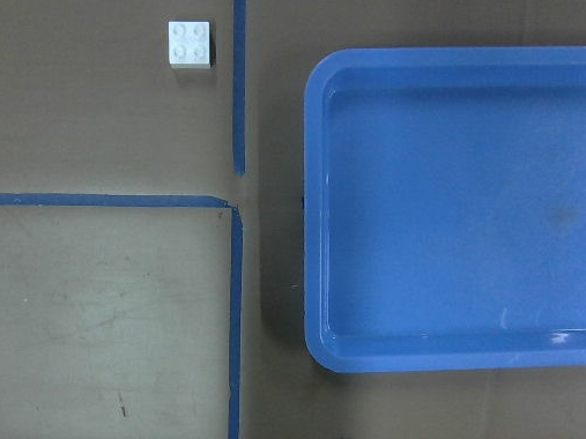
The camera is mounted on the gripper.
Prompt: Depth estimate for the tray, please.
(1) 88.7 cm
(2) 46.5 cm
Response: 2

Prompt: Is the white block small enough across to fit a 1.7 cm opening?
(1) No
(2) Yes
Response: 1

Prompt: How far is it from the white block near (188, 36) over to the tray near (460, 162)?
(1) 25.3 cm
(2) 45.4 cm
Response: 1

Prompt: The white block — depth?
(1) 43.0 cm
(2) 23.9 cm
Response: 1

